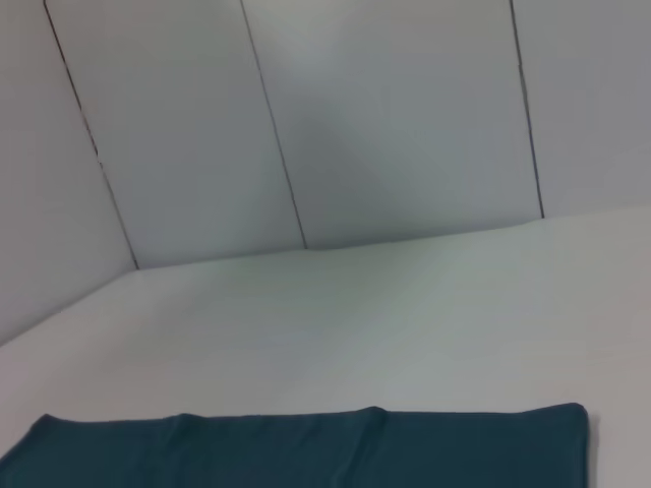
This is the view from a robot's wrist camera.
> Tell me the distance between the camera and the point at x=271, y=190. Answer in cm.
101.7 centimetres
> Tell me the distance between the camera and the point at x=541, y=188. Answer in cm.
85.5 centimetres
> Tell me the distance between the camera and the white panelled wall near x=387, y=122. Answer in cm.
90.2 centimetres
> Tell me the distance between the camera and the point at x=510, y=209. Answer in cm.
88.0 centimetres
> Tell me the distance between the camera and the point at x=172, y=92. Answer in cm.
102.3 centimetres
